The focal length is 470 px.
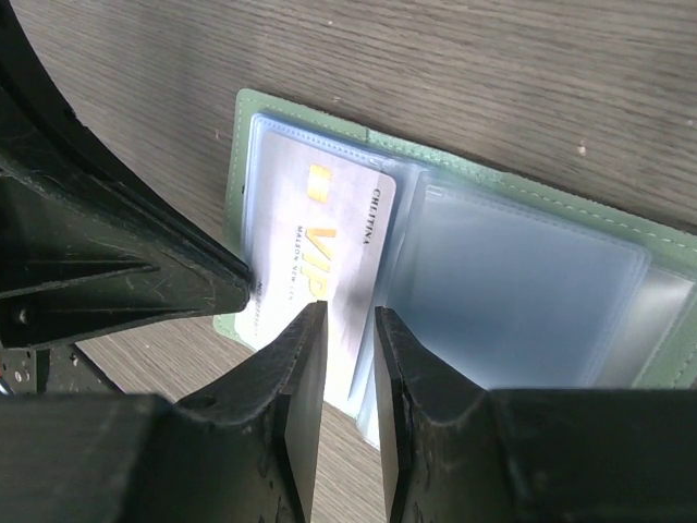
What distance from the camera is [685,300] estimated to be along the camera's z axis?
10.9 cm

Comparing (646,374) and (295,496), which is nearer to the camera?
(295,496)

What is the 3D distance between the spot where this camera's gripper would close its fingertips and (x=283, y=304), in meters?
0.034

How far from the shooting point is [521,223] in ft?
0.400

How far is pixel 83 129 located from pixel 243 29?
6.6 centimetres

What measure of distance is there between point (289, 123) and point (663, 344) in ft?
0.411

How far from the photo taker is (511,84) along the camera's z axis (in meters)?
0.123

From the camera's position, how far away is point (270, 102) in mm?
170

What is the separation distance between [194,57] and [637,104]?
16.0 cm

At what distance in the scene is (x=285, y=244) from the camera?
0.166 meters

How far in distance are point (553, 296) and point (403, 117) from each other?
6.8 cm

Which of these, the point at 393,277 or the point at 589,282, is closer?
the point at 589,282

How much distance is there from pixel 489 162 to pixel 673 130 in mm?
43

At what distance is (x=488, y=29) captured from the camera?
0.123 m

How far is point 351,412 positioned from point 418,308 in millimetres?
51

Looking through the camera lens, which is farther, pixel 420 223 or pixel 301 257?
pixel 301 257

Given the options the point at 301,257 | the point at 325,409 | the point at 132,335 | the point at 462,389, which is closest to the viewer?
the point at 462,389

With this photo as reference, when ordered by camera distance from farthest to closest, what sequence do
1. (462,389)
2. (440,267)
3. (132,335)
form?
(132,335)
(440,267)
(462,389)

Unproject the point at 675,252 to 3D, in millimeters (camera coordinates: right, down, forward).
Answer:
(77, -2, 109)

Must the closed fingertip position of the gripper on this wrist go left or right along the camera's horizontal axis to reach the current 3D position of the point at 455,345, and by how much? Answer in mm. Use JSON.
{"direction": "right", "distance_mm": 32}

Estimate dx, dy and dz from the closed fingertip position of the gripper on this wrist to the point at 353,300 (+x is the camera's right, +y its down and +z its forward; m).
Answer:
(0.002, -0.005, 0.004)

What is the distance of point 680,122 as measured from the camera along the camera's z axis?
0.104 metres

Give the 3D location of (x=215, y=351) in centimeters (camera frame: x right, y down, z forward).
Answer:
(-6.3, 4.2, 22.3)

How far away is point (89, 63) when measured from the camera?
0.233 meters

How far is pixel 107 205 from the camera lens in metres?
0.141

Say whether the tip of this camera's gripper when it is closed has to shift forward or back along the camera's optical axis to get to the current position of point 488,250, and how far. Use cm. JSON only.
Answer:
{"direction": "back", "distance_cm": 2.2}

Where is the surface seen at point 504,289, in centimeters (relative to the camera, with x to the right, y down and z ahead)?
(4.2, 0.7, 12.6)
